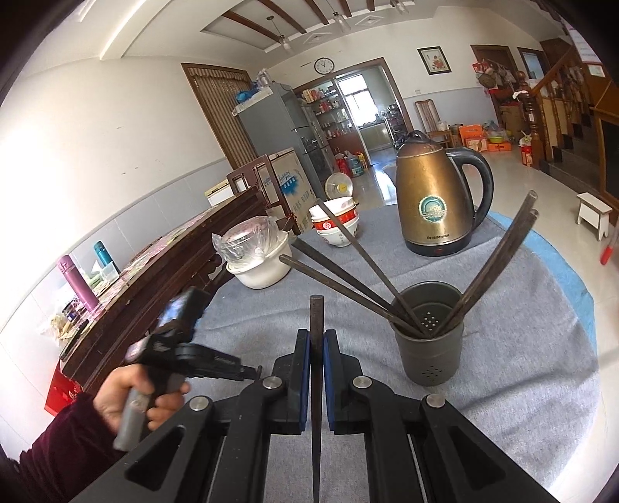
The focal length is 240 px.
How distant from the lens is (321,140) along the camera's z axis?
334.5 centimetres

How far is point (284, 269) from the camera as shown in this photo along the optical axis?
0.593 meters

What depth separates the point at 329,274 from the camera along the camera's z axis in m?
0.524

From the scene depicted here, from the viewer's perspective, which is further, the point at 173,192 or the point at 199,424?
the point at 173,192

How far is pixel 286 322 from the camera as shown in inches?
17.58

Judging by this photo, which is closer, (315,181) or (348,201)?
(348,201)

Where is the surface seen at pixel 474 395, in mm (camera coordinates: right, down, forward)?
(180, 137, 195)

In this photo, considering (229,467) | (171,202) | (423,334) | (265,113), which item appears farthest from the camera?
(265,113)

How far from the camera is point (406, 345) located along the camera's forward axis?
209mm

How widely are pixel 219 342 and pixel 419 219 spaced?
0.479 m

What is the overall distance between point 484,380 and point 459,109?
188.56 inches

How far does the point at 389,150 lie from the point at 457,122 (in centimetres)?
155.6

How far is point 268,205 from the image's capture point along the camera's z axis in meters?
1.662

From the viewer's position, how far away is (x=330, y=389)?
0.078 m

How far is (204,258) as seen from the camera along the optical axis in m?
0.706

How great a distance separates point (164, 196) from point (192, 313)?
181.5cm

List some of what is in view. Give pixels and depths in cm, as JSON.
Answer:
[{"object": "plastic-wrapped lid", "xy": [259, 259], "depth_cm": 53.2}, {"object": "bronze electric kettle", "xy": [437, 197], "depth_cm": 36.1}, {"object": "dark grey utensil holder", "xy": [427, 344], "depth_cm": 18.8}]

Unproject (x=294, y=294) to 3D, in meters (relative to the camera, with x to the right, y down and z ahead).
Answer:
(-0.041, 0.046, 0.516)
